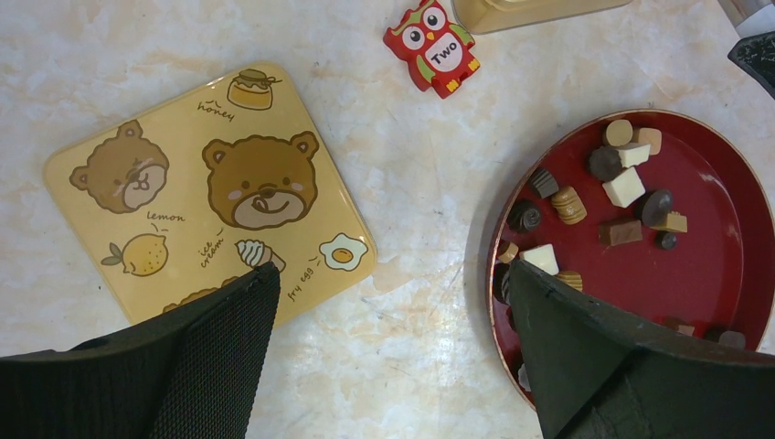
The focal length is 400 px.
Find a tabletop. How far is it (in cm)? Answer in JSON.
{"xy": [403, 347], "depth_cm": 33.7}
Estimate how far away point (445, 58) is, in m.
0.31
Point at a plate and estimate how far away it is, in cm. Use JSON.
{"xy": [732, 248], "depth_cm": 39.7}
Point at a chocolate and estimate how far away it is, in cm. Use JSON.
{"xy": [623, 186], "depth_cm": 34.6}
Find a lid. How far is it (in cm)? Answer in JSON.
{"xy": [196, 133], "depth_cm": 28.1}
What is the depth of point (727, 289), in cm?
39.9
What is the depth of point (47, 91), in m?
0.27
